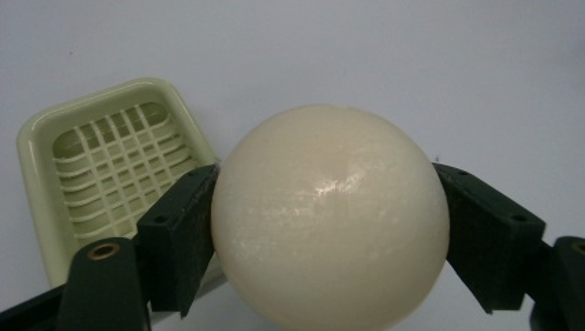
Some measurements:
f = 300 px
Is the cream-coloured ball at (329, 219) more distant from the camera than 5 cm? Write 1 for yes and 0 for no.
1
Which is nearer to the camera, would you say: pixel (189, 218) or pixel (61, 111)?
Pixel (189, 218)
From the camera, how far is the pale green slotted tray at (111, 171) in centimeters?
16.6 cm
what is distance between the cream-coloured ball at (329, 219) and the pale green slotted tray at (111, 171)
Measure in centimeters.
14.7 cm
